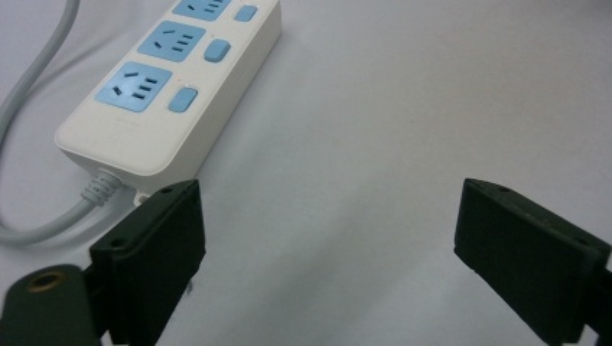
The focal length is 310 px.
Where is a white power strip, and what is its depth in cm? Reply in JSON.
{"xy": [139, 133], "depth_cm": 16.5}
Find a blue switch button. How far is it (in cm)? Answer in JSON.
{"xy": [185, 95], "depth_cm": 17.7}
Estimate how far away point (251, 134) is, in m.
0.198
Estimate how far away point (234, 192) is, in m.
0.178
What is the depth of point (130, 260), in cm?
6.3
